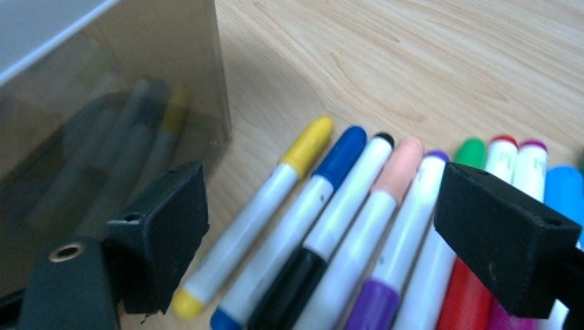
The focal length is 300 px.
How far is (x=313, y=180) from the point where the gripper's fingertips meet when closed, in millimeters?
52

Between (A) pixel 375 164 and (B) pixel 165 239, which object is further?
(A) pixel 375 164

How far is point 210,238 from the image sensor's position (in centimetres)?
16.2

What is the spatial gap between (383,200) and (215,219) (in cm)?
9.3

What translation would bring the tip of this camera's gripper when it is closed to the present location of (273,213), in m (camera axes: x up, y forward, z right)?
(-0.020, 0.048, -0.018)

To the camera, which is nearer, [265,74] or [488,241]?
[488,241]

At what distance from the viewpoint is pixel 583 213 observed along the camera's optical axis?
0.148 m

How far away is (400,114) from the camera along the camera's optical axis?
0.692 ft

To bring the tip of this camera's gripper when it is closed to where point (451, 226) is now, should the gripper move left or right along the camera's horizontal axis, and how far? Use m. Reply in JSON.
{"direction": "right", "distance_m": 0.036}

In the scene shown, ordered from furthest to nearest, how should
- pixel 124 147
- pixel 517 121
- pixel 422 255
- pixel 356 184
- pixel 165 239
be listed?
pixel 517 121 > pixel 356 184 > pixel 422 255 > pixel 124 147 > pixel 165 239

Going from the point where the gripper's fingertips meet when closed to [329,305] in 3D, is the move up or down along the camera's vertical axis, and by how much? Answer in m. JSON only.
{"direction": "down", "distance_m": 0.055}

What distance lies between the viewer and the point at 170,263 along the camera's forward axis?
0.228ft

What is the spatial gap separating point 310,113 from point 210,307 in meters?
0.138

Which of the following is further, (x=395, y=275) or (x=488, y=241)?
(x=395, y=275)

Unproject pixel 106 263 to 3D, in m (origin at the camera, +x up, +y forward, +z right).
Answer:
(-0.020, 0.060, -0.038)

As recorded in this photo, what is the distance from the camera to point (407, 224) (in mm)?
149

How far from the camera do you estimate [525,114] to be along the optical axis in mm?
206

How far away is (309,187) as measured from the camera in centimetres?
16.2

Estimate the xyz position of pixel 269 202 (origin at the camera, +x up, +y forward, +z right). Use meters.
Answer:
(-0.020, 0.159, -0.012)

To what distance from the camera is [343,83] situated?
0.232 m

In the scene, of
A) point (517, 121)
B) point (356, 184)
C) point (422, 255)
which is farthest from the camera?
point (517, 121)

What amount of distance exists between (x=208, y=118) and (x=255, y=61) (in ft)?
0.345

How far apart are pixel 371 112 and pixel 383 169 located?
0.060m

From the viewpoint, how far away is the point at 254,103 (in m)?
0.222

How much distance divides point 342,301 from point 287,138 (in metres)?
0.109

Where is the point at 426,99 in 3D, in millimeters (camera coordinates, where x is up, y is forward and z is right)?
(48, 219, 99)

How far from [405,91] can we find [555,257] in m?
0.185
